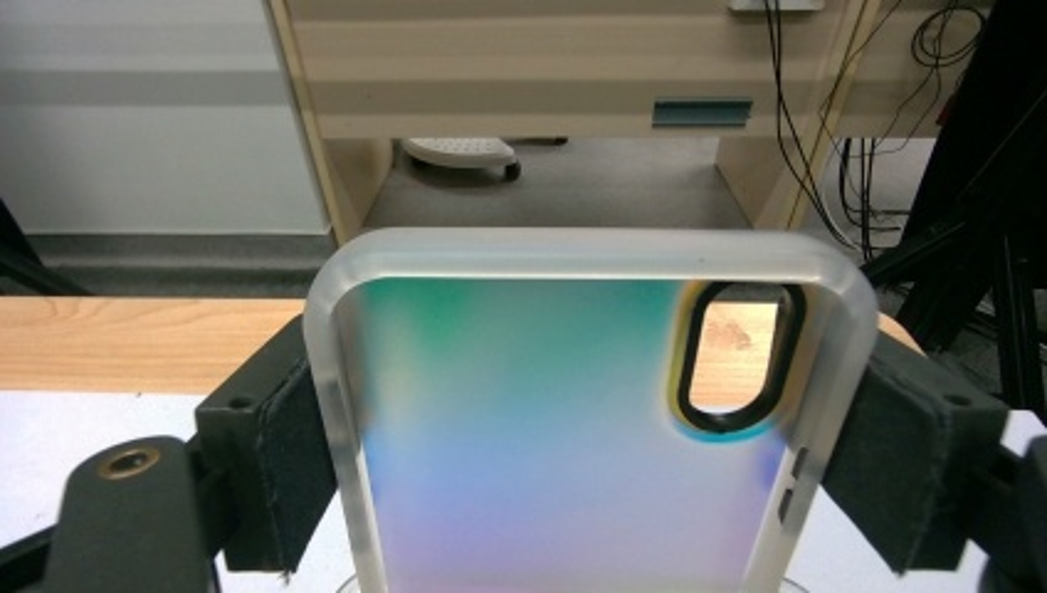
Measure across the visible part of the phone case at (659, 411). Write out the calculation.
Real size ~ 7.0 cm
Edge pixels: (322, 411), (845, 411)
Size in the image = 845 - 322 = 523 px
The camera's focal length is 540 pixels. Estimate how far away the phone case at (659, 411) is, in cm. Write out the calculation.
Distance from the camera = focal length * real size / size in the image = 540 * 7.0 / 523 = 7.2 cm
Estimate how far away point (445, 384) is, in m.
0.071
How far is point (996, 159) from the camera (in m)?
0.880
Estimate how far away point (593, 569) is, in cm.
9.3
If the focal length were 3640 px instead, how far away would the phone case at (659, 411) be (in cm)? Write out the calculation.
Distance from the camera = focal length * real size / size in the image = 3640 * 7.0 / 523 = 48.7 cm
